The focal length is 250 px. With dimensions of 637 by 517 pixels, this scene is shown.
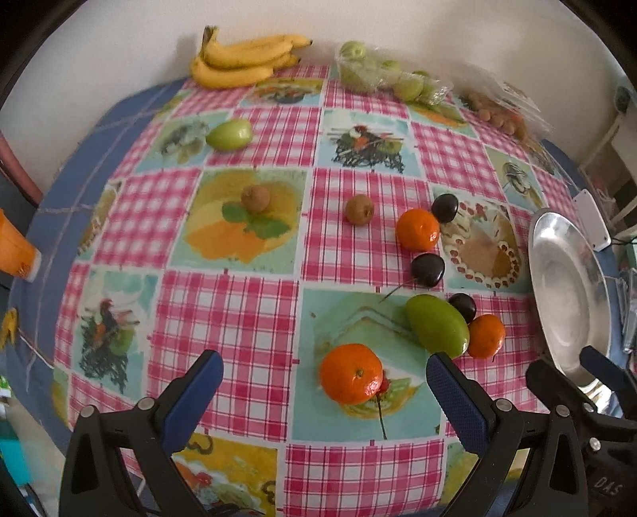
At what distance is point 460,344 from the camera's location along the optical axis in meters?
0.147

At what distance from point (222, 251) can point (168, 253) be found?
2.22 inches

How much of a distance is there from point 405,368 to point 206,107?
419 mm

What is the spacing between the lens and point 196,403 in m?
0.075

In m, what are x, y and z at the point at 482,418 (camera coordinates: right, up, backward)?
(0.052, -0.045, -0.057)

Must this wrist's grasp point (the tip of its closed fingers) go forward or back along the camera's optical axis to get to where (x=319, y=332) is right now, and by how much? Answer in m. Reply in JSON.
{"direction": "forward", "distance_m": 0.044}

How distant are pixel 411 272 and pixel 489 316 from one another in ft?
0.250

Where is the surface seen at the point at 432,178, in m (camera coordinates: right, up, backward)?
(0.122, 0.113, -0.236)

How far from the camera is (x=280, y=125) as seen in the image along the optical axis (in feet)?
0.839

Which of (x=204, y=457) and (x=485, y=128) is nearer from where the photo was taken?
(x=204, y=457)

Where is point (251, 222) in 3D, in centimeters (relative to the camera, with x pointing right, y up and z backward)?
(-6.3, 5.1, -20.5)

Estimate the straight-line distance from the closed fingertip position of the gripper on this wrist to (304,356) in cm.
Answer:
4.4

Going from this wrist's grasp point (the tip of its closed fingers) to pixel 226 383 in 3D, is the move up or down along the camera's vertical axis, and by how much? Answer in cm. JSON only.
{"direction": "down", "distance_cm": 4.1}

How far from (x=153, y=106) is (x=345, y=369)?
0.537m

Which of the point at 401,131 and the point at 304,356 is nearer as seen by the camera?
the point at 304,356

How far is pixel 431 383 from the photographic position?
98 millimetres

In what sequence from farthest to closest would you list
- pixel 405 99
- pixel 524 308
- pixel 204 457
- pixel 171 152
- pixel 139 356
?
pixel 405 99 → pixel 171 152 → pixel 524 308 → pixel 139 356 → pixel 204 457

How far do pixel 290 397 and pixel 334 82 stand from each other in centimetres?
44.1

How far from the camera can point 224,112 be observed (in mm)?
266

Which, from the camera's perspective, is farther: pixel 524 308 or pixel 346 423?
pixel 524 308

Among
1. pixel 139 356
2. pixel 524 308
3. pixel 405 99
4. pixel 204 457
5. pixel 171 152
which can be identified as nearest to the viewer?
pixel 204 457

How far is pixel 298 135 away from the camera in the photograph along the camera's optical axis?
9.81 inches

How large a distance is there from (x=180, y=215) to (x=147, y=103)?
0.379 meters

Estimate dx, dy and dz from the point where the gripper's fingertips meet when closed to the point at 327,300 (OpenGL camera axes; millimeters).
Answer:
(3, 19, -53)

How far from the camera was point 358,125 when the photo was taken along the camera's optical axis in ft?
0.857

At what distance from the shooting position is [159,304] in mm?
174

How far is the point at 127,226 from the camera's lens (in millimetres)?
200
